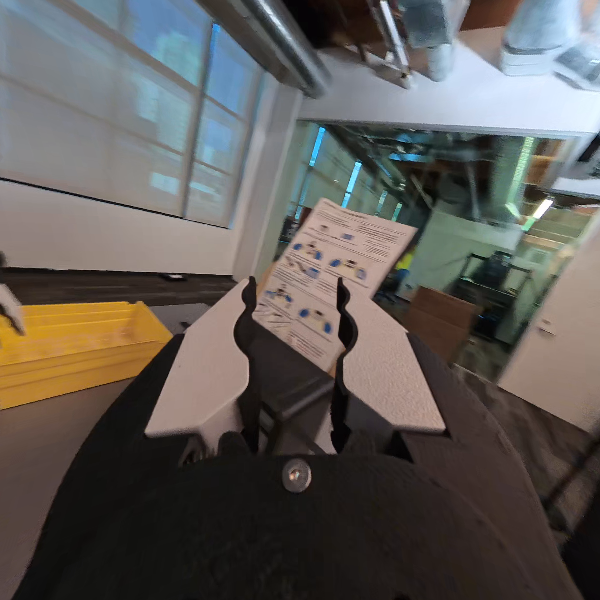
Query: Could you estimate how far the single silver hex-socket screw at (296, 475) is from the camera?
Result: ~52 mm
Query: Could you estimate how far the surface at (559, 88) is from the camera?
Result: ~1909 mm
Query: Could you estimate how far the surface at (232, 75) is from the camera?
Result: ~2935 mm
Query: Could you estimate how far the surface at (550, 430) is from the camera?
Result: ~2640 mm
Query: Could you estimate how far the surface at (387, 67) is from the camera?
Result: ~2623 mm
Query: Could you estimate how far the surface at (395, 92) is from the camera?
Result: ~2592 mm
